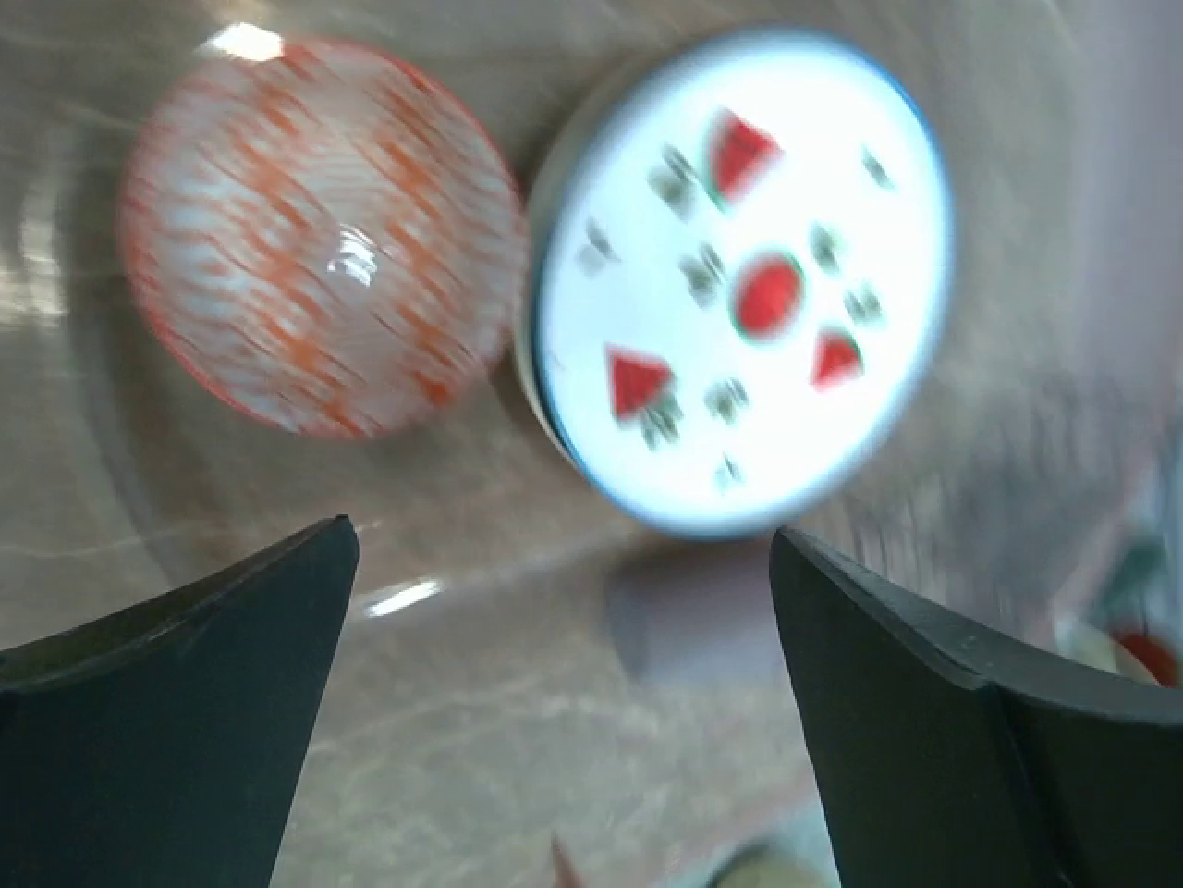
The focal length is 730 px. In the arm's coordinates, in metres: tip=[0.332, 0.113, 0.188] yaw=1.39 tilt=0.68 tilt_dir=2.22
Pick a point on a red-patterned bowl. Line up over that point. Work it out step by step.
Red-patterned bowl: pixel (392, 295)
Going straight down, the gripper lands at: (404, 375)
Offset right in the image ~ -0.001 m
Offset up in the image ~ 0.027 m
Image right, in the arm's axes = (cos(yaw), sin(yaw)) = (cos(1.39), sin(1.39)) = (0.180, 0.984)
Image up, in the arm's axes = (-sin(yaw), cos(yaw)) = (-0.984, 0.180)
Move = offset right * image right + offset up * image up = -0.001 * (0.180, 0.984) + 0.027 * (-0.984, 0.180) = (-0.027, 0.004) m
Goal = tip + move = (0.332, 0.113) + (-0.027, 0.004) = (0.305, 0.117) m
Distance to move = sqrt((-0.027)**2 + 0.004**2) = 0.027 m
Lined up before moving (within 0.02 m)? 0.027 >= 0.02, so no
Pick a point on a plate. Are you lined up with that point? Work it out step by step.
Plate: pixel (745, 259)
Going straight down, the gripper lands at: (404, 375)
Offset right in the image ~ 0.149 m
Offset up in the image ~ 0.029 m
Image right, in the arm's axes = (cos(yaw), sin(yaw)) = (cos(1.39), sin(1.39)) = (0.180, 0.984)
Image up, in the arm's axes = (-sin(yaw), cos(yaw)) = (-0.984, 0.180)
Move = offset right * image right + offset up * image up = 0.149 * (0.180, 0.984) + 0.029 * (-0.984, 0.180) = (-0.002, 0.152) m
Goal = tip + move = (0.332, 0.113) + (-0.002, 0.152) = (0.330, 0.265) m
Distance to move = sqrt((-0.002)**2 + 0.152**2) = 0.152 m
Lined up (within 0.02 m)? 0.152 >= 0.02, so no
